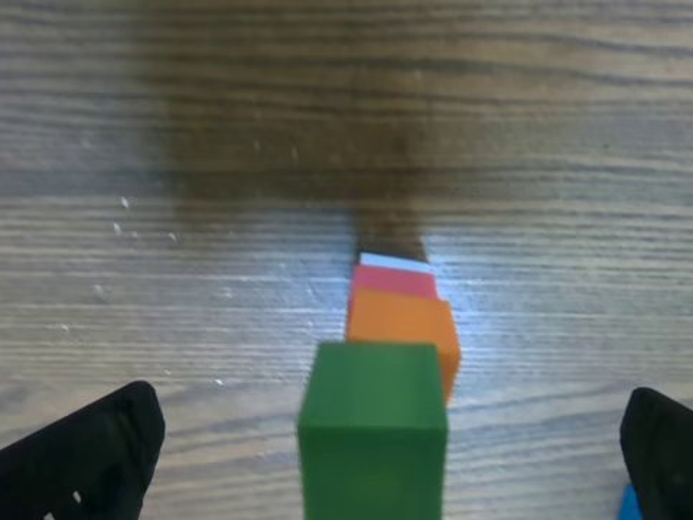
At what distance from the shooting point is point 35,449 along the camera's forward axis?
7.5cm

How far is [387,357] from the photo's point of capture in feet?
0.30

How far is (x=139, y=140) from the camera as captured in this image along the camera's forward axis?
6.80 inches

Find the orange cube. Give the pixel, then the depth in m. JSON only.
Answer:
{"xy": [413, 331], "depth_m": 0.107}

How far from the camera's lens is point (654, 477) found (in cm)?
8.2

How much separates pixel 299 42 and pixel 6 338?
16.8 cm

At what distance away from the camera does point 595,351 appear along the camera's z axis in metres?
0.18

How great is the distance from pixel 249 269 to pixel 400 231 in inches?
2.35

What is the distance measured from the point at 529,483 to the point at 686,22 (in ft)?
0.64

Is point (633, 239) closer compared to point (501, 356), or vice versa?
point (633, 239)

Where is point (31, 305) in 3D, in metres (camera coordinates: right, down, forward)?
(-0.125, 0.018, 0.199)

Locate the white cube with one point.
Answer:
[391,260]

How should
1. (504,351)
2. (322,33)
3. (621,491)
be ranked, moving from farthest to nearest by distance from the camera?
(621,491) > (504,351) > (322,33)

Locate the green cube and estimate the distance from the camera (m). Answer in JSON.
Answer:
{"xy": [373, 425], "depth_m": 0.076}

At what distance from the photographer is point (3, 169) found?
7.11 inches

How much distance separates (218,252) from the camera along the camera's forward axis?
7.24 inches

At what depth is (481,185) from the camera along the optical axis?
6.53 inches

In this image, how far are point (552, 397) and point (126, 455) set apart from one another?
16.6cm

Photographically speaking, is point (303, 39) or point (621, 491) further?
point (621, 491)

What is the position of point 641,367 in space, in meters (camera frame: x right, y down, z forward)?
(0.123, 0.045, 0.185)
